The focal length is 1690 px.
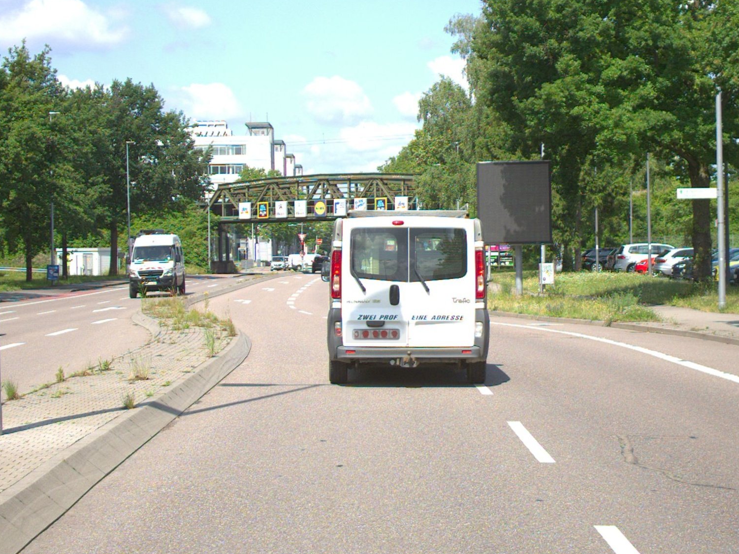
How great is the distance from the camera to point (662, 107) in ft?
163

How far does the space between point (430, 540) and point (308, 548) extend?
0.70 metres

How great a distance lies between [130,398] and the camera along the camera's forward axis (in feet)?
52.5

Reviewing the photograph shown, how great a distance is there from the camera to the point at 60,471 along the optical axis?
1050 cm

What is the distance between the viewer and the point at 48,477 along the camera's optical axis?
10147 mm

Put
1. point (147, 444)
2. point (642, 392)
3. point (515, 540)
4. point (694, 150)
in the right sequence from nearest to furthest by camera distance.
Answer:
point (515, 540) → point (147, 444) → point (642, 392) → point (694, 150)

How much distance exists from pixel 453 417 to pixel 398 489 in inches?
199

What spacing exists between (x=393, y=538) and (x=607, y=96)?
3977cm

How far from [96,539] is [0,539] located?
0.74 m

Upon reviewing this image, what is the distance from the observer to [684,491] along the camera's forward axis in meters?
11.1

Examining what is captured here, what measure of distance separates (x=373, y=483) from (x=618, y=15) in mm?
38822

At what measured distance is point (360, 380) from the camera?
2034cm

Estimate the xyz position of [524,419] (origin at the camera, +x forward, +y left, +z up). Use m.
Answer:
(15.90, -1.46, -1.33)

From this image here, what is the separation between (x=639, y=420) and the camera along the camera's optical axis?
15870mm

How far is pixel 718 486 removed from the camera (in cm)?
1134

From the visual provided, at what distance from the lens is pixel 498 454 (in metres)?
13.1

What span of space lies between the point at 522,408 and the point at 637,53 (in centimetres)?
3455

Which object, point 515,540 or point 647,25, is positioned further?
point 647,25

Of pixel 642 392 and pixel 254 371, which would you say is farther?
pixel 254 371

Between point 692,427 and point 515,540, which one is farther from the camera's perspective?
point 692,427

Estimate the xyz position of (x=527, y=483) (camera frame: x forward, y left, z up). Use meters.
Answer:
(11.34, -1.06, -1.38)

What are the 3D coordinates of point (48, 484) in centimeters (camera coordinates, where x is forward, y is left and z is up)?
(989, 188, -121)

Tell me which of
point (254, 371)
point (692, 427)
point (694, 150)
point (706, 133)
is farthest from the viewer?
point (694, 150)
